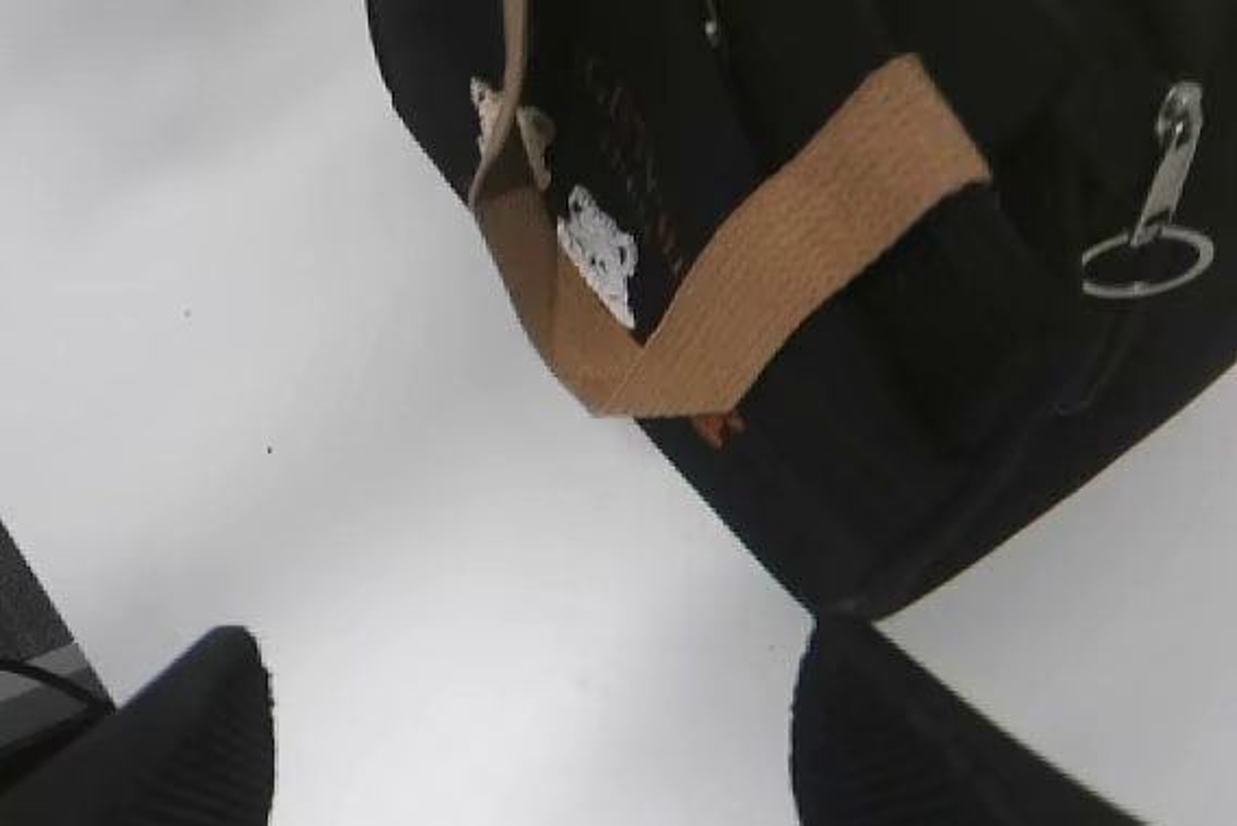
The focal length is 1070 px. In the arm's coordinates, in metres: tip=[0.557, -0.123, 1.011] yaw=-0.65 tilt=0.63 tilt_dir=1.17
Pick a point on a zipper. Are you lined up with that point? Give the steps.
Zipper: pixel (1150, 216)
Where the gripper would land, going straight down: (657, 689)
Gap right in the image ≈ 0.103 m
Gap up in the image ≈ 0.086 m
Image right, in the arm's axes = (cos(yaw), sin(yaw)) = (cos(-0.65), sin(-0.65)) = (0.796, -0.605)
Image up, in the arm's axes = (-sin(yaw), cos(yaw)) = (0.605, 0.796)
Move = gap right · image right + gap up · image up = 0.103 · (0.796, -0.605) + 0.086 · (0.605, 0.796) = (0.134, 0.006) m
New position = tip + move = (0.557, -0.123) + (0.134, 0.006) = (0.691, -0.117) m
Length of the move = √(0.134² + 0.006²) = 0.134 m
Lined up (within 0.02 m)? 0.134 ≥ 0.02, so no
